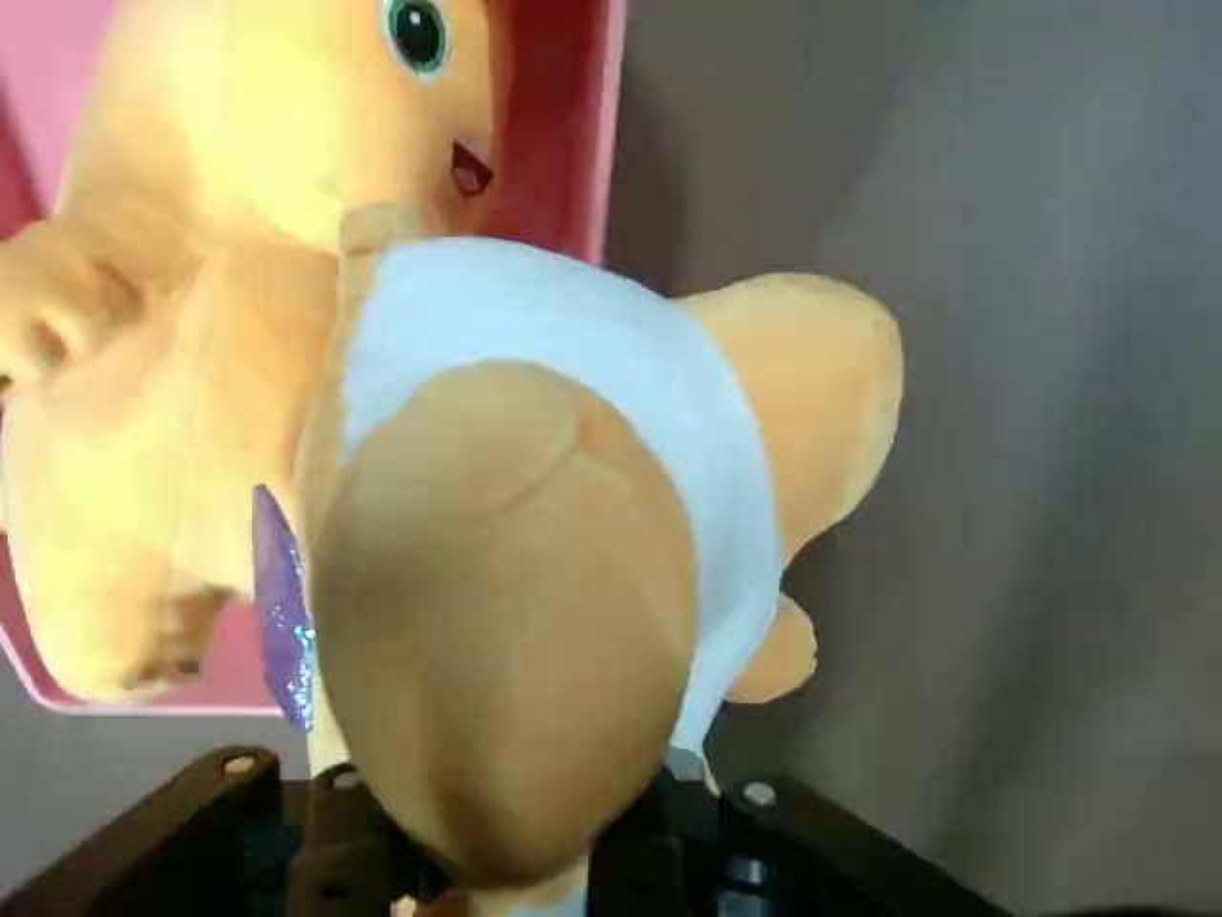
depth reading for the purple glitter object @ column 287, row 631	17 cm
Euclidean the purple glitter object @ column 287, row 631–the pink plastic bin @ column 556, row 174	21 cm
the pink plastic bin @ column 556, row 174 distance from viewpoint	30 cm
